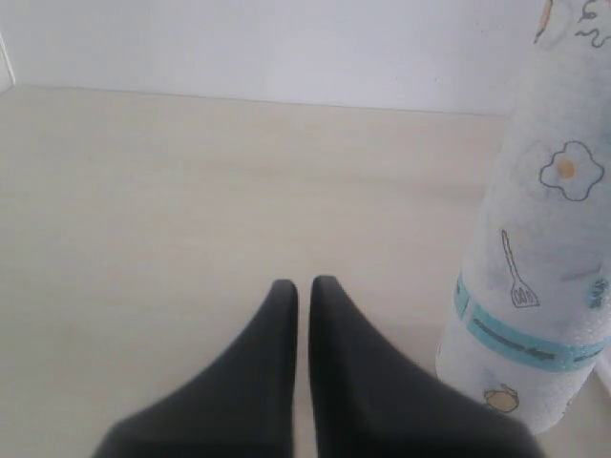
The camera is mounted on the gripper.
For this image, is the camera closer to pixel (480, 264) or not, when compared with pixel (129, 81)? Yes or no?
Yes
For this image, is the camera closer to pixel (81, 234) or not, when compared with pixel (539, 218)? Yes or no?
No
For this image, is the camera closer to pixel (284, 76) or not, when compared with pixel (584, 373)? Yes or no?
No
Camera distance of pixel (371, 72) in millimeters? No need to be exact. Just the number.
641
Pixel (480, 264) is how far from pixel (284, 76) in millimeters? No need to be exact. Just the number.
476
